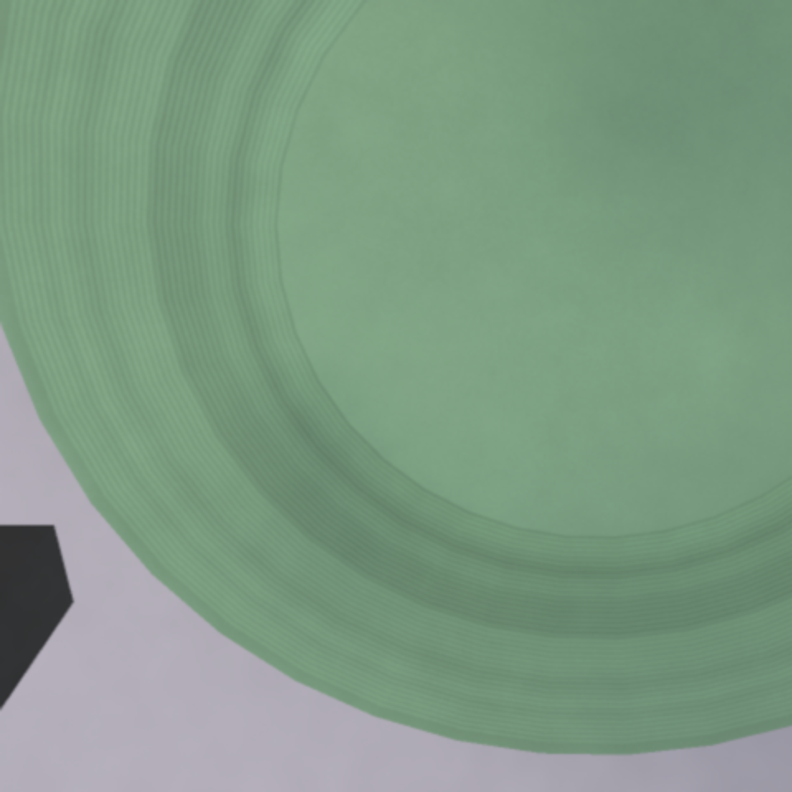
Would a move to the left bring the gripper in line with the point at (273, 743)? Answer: Yes.
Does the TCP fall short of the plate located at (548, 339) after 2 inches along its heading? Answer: Yes.
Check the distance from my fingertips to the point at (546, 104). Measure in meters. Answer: 0.091 meters.
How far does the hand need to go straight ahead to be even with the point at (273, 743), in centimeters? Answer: 8.6 centimeters.
